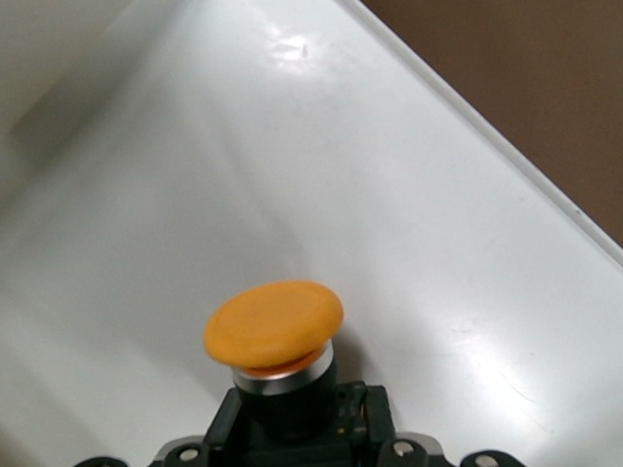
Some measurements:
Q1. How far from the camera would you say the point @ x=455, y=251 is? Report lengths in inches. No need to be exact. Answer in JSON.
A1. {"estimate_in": 7}

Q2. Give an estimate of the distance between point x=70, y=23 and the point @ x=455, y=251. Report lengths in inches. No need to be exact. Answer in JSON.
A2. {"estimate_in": 6}

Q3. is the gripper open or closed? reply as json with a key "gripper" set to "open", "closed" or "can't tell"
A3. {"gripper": "can't tell"}

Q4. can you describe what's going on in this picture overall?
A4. the camera is looking down into a smooth, shiny white container or tray that seems to be empty. a round orange-yellow pad on a black mount with a silver ring sticks up from the bottom edge, and there's a plain brown surface past the rim in the top right corner.

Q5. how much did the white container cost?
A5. can't tell from the photo

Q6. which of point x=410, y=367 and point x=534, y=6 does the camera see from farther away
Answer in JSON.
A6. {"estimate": "point x=534, y=6"}

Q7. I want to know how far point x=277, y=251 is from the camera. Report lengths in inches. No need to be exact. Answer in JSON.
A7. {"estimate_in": 7}

